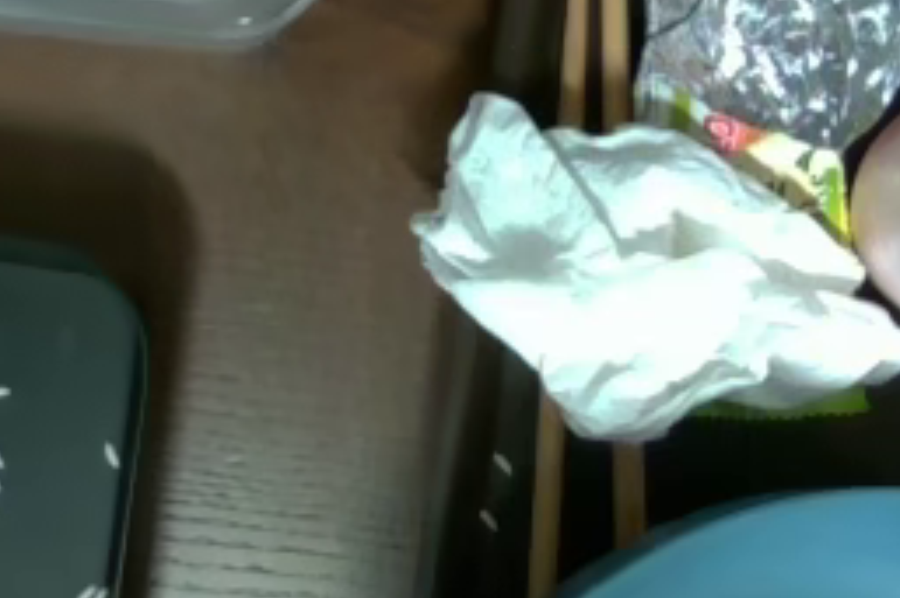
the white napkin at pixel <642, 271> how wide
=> 0.062 metres.
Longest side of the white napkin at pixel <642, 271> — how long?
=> 0.097 metres.
